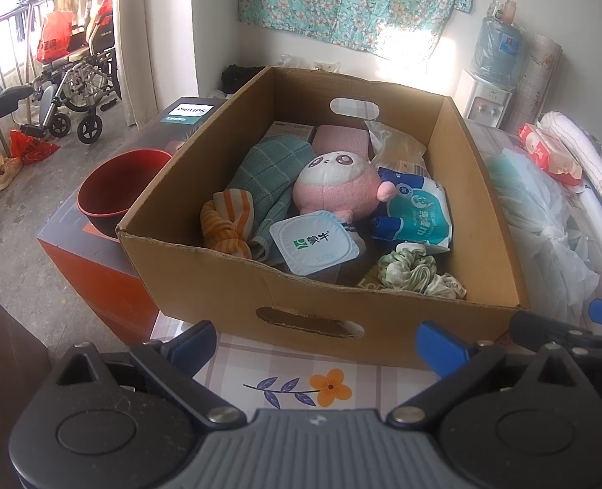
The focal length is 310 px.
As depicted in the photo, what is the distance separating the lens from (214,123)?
296 mm

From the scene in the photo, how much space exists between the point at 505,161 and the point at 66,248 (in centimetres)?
63.2

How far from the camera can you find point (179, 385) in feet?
0.232

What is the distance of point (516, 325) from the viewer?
123mm

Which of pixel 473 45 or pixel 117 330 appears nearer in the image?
pixel 117 330

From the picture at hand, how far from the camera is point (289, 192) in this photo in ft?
1.102

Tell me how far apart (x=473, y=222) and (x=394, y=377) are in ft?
0.508

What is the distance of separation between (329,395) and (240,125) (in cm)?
31.3

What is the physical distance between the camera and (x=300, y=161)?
0.348 meters

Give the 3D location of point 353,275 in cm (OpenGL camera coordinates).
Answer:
(4.8, -2.8, -28.2)

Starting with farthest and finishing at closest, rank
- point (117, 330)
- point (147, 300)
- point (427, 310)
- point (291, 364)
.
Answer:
1. point (117, 330)
2. point (147, 300)
3. point (291, 364)
4. point (427, 310)

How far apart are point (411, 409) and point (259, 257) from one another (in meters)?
0.242

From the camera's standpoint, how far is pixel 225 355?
0.252 m

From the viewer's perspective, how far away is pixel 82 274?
427 mm

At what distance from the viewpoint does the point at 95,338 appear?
0.719 metres

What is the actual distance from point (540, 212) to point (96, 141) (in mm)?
1870

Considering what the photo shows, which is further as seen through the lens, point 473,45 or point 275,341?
point 473,45

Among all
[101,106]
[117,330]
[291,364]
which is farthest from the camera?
[101,106]

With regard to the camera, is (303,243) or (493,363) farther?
(303,243)

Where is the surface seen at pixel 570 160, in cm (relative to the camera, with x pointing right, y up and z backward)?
(56.7, 18.4, -46.1)

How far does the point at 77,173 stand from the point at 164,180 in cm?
142.2

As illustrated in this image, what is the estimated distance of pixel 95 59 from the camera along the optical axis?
1162 millimetres

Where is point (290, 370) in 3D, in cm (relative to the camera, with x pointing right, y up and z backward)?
(-0.9, -10.4, -24.6)
